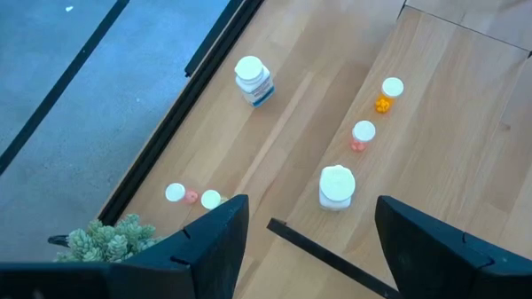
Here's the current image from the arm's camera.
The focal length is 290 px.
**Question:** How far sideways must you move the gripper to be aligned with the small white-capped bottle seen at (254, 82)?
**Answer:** 5.9 centimeters to the left

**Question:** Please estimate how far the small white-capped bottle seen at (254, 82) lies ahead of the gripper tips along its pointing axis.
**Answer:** About 35.0 centimeters

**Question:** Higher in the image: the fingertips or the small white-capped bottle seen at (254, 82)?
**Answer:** The small white-capped bottle seen at (254, 82)

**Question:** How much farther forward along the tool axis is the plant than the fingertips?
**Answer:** About 18.9 centimeters

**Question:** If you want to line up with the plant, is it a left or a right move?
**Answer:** Left

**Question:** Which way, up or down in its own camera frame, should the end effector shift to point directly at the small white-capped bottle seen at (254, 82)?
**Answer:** Up

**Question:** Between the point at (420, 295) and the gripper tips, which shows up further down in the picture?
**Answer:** The point at (420, 295)

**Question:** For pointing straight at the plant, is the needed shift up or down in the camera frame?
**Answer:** Down

